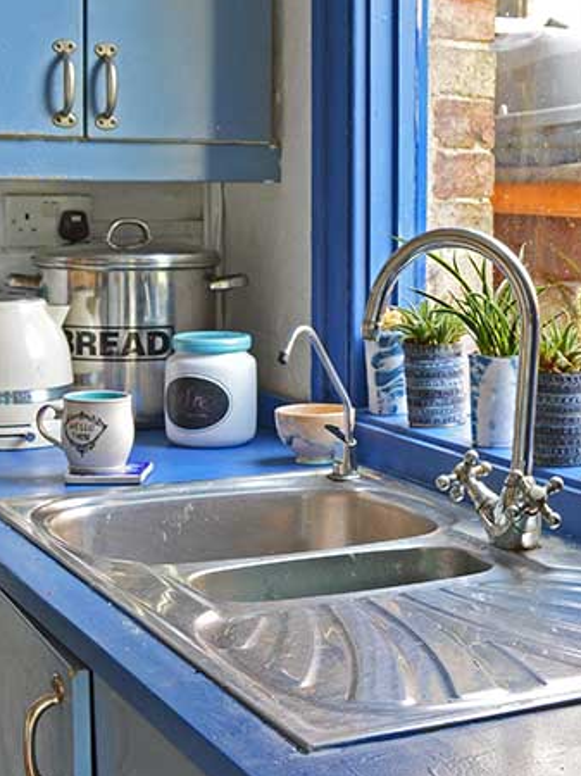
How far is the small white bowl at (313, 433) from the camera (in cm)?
235.0
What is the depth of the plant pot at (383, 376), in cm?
243.2
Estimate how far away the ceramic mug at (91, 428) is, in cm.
220.3
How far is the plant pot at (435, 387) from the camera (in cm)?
226.8
